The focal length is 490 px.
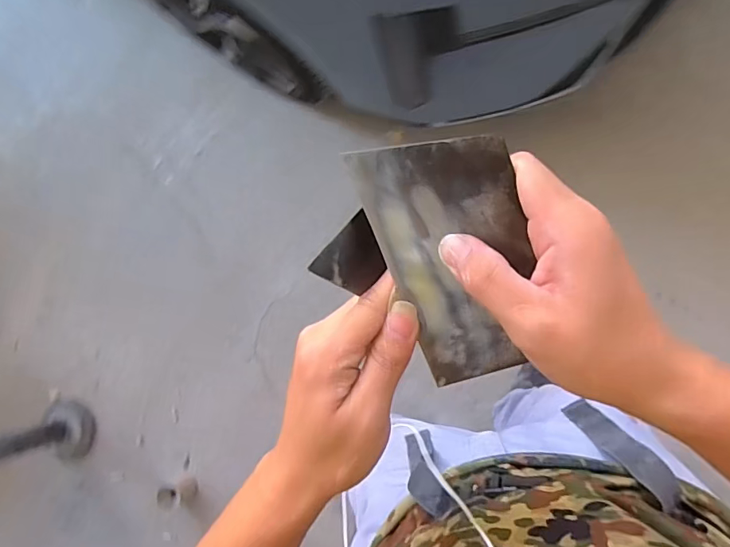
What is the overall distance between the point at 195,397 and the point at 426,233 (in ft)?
4.503

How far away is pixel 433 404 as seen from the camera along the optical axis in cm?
125.3

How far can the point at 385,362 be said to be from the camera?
25.5cm

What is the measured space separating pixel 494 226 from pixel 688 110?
1323mm

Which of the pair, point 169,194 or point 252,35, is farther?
point 169,194

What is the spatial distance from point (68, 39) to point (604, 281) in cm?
191.8

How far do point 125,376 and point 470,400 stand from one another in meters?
1.011

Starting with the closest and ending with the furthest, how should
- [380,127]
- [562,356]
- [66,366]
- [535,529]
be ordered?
[562,356] → [535,529] → [380,127] → [66,366]

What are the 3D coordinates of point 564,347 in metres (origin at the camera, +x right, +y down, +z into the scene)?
(0.088, 0.032, 0.214)

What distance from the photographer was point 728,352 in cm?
125.6

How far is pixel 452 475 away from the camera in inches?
18.84

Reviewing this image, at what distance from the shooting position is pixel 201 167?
1.501 meters

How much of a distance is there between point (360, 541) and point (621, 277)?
17.96 inches

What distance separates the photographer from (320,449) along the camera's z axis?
0.256 metres

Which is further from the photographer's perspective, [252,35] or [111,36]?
[111,36]

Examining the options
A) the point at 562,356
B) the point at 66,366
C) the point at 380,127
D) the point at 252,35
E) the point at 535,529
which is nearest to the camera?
the point at 562,356

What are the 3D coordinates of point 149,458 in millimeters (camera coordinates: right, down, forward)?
(-624, 536, 1405)

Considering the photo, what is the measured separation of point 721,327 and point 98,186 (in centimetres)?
181.5

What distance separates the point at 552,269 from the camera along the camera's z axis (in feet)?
0.721

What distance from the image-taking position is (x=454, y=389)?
127.7cm

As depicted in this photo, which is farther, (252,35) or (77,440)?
(77,440)

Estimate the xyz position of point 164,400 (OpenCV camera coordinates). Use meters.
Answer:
(-0.593, 0.376, 1.435)

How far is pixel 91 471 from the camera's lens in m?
1.415
